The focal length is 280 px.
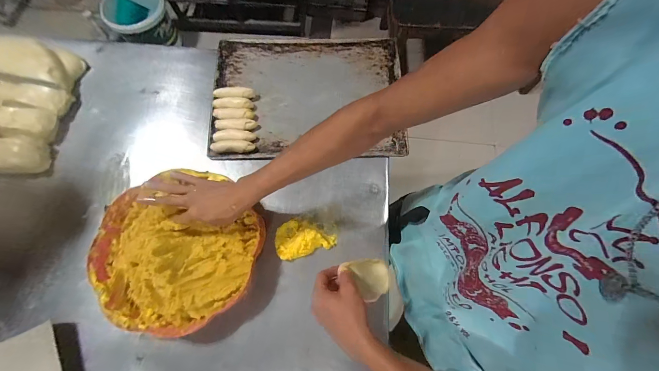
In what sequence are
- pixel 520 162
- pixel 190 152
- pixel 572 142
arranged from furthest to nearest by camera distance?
pixel 190 152, pixel 520 162, pixel 572 142

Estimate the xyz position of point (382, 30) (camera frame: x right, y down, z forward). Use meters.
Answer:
(0.350, -1.020, 1.868)

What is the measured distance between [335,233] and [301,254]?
0.272 feet

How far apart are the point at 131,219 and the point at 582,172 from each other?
675 millimetres

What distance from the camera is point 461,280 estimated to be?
0.352 metres

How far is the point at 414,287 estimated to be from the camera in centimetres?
52.7

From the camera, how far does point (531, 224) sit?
10.12 inches

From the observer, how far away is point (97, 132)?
0.651m

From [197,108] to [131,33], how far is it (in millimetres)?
1211

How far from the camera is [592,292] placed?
22.4cm

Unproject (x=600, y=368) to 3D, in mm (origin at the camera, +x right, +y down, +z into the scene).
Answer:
(213, 144, 223)

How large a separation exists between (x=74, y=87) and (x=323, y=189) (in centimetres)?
63.3

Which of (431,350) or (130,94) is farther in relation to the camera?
(130,94)

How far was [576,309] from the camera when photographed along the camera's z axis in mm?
243

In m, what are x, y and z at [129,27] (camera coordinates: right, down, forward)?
(-0.983, -0.778, 1.394)

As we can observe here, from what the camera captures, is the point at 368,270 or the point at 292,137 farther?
the point at 292,137

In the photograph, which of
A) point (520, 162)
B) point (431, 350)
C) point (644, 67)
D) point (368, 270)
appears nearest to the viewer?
point (644, 67)

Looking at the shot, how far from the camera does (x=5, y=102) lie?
605mm

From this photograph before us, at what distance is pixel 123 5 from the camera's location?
1.405m

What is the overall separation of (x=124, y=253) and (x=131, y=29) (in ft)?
4.576

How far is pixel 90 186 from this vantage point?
2.004 feet

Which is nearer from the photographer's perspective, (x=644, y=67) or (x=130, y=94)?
(x=644, y=67)

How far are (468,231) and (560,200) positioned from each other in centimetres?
13.5
